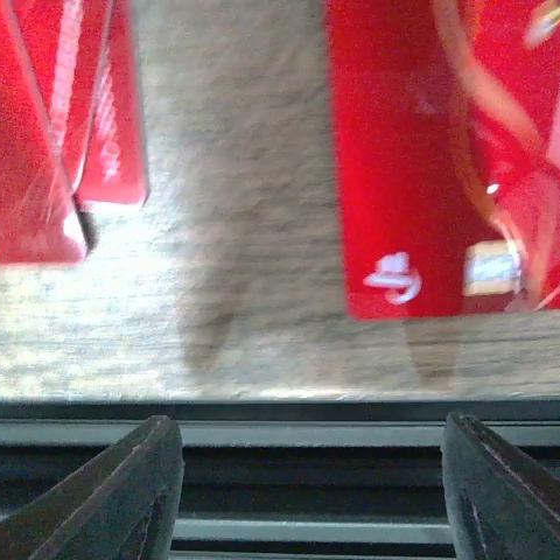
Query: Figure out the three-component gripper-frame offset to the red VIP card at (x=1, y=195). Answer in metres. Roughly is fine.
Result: The red VIP card at (x=1, y=195) is 0.06 m to the left, 0.05 m up and 0.01 m forward.
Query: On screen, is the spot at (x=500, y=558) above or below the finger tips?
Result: The spot at (x=500, y=558) appears below the finger tips in the picture.
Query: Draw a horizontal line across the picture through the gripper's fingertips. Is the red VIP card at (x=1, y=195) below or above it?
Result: The red VIP card at (x=1, y=195) appears above the gripper's fingertips in the picture.
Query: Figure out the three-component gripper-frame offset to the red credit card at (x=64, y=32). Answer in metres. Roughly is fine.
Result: The red credit card at (x=64, y=32) is 0.04 m to the left, 0.08 m up and 0.00 m forward.
